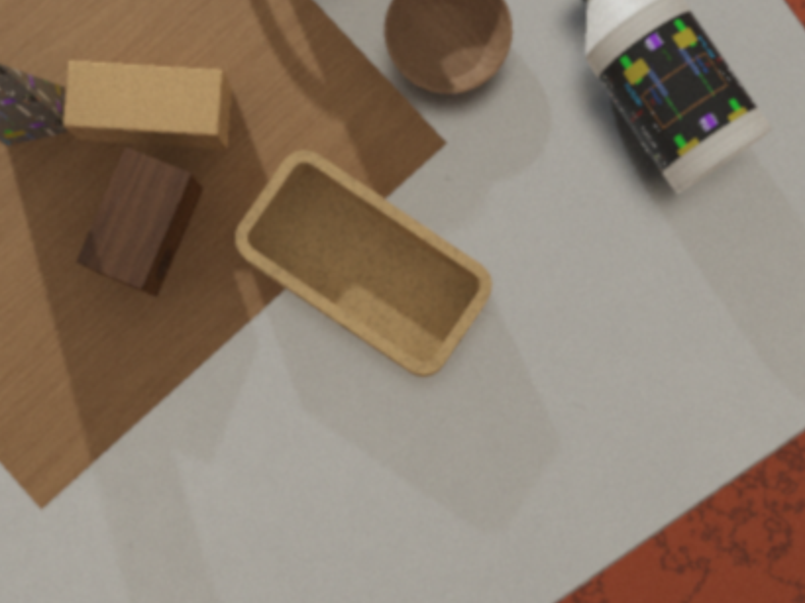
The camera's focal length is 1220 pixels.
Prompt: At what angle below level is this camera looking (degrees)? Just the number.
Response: 84

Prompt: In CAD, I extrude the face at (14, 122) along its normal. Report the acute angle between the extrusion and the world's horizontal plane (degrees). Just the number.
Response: 0

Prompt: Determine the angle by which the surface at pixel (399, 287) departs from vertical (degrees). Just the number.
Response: 90

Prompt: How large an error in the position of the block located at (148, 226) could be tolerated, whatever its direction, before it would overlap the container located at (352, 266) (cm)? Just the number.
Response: 4

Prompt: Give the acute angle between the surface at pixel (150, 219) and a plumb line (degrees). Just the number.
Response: 90

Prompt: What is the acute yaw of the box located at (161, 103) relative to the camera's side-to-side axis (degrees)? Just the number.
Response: 4

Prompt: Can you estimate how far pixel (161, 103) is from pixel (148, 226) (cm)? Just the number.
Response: 8

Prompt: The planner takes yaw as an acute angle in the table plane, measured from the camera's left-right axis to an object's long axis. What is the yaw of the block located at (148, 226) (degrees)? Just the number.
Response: 68

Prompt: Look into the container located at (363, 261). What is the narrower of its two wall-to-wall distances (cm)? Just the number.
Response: 6

